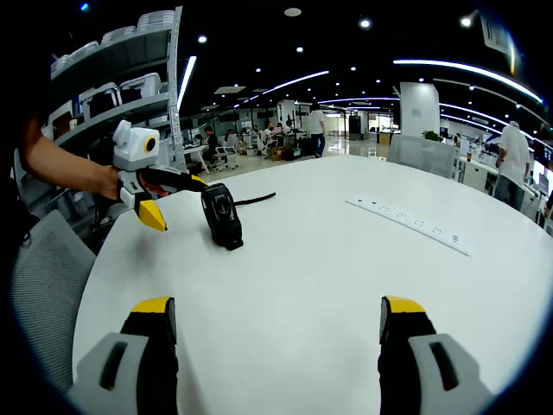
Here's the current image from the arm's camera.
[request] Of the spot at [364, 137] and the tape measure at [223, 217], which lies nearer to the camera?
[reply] The tape measure at [223, 217].
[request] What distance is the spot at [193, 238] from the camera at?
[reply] 0.304 meters.
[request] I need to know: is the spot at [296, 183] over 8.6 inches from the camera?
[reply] Yep.
